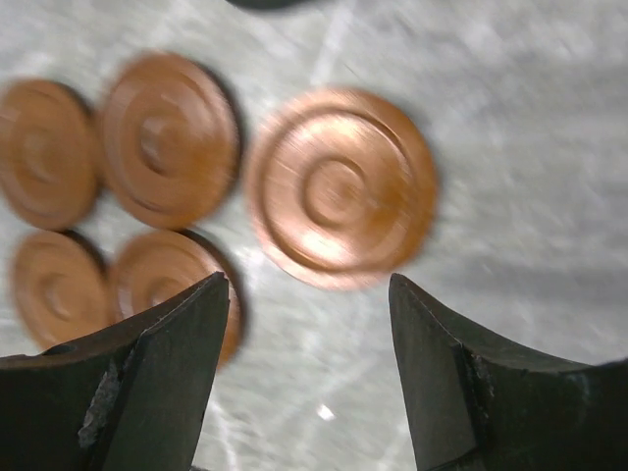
Question: Which of these two is further from the camera: the surface at x=164, y=196, the surface at x=486, y=334?
A. the surface at x=486, y=334 B. the surface at x=164, y=196
Answer: B

Question: So which is further, the surface at x=340, y=294 or the surface at x=439, y=50?
A. the surface at x=340, y=294 B. the surface at x=439, y=50
Answer: A

Question: What is the distance between the camera and the surface at x=338, y=429?
A. 6.7 inches B. 9.8 inches
Answer: B

Question: Which is closer to where the photo was taken from, the surface at x=364, y=82 or the surface at x=262, y=259?
A. the surface at x=364, y=82 B. the surface at x=262, y=259
Answer: A

Question: How far from the surface at x=364, y=82 is the surface at x=340, y=294?
A. 8.0 inches B. 4.8 inches
Answer: B

